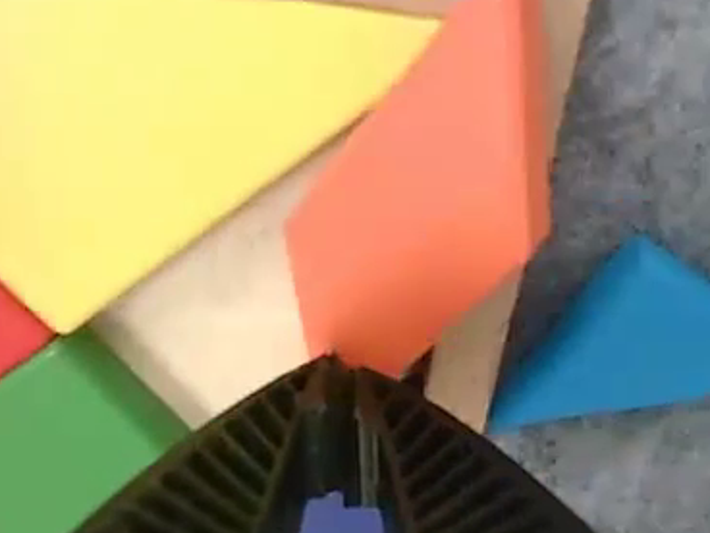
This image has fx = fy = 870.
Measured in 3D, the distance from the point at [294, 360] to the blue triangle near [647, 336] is 55 millimetres.
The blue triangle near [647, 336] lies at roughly 121 millimetres from the camera.
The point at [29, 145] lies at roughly 122 millimetres from the camera.
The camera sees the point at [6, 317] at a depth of 132 millimetres.
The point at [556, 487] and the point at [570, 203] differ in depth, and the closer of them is the point at [570, 203].
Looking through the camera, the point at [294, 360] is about 141 millimetres away.
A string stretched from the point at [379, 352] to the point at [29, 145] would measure 56 millimetres.
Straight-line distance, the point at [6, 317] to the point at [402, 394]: 60 millimetres.
